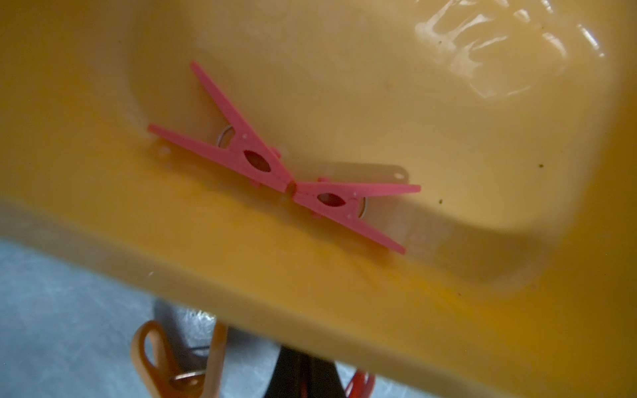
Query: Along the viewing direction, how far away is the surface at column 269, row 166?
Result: 8.4 cm
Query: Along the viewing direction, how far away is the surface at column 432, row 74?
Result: 10.1 cm
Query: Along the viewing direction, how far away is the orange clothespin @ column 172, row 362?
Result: 9.7 cm
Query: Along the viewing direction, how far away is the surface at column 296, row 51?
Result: 9.1 cm
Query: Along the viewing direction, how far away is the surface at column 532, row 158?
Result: 10.5 cm
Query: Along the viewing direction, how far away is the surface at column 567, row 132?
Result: 10.7 cm
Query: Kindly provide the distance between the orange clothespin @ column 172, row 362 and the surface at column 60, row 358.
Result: 4.5 cm
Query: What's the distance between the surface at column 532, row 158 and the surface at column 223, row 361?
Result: 16.9 cm
